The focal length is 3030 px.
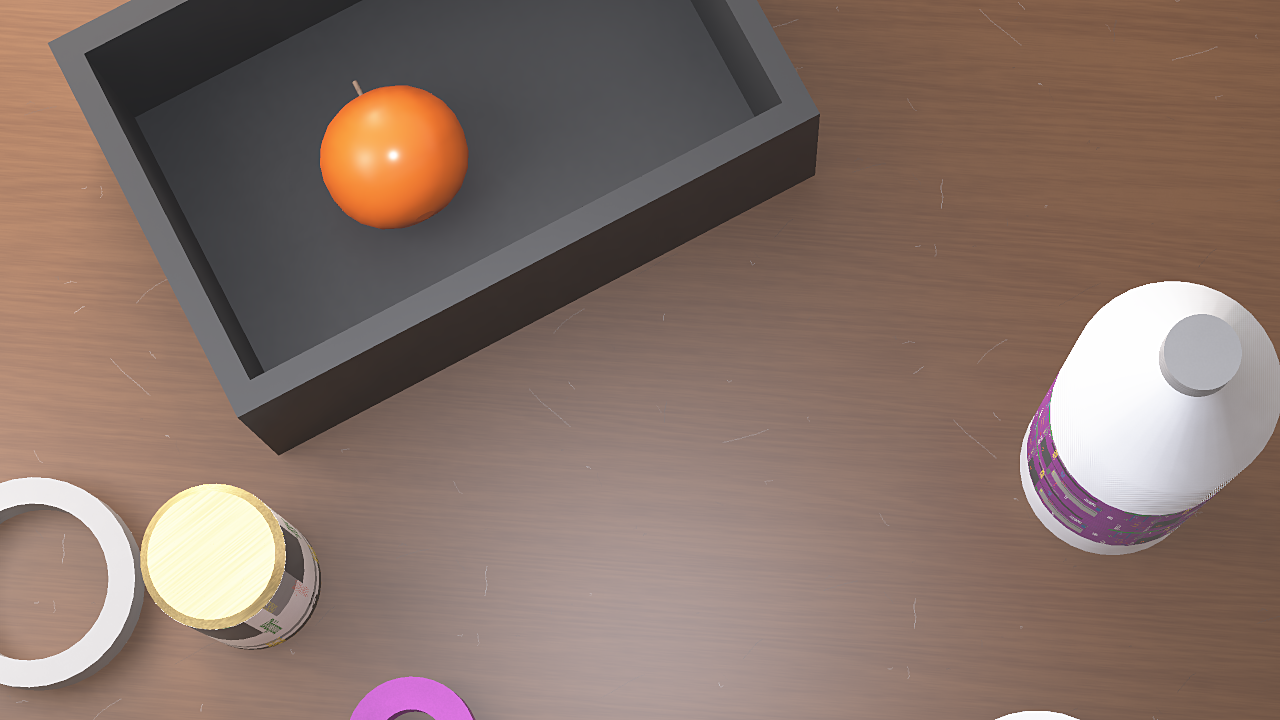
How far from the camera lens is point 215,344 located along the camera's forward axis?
1380mm

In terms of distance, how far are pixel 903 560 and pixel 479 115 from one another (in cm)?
30.6

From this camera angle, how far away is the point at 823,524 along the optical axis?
1.476m

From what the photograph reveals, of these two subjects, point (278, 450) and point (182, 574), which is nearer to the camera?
point (182, 574)

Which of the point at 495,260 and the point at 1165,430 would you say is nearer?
the point at 1165,430

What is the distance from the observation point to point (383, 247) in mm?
1506

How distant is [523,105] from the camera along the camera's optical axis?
1.516 m

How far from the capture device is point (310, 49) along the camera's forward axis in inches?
60.04

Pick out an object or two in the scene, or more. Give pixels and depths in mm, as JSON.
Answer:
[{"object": "bottle", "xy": [1150, 417], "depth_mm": 1208}]

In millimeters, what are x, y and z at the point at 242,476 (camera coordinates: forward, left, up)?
(1491, 196, -57)

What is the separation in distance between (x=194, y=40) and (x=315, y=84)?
0.263ft

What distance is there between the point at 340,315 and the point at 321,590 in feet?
0.448

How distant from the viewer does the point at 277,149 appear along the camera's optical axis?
1.516 meters

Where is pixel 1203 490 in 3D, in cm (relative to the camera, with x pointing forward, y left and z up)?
(124.7, -23.2, -5.4)

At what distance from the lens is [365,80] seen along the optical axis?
59.88 inches

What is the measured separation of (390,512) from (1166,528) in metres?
0.377

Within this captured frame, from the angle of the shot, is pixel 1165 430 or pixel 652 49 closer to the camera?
pixel 1165 430

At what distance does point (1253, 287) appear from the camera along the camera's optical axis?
1.488 metres
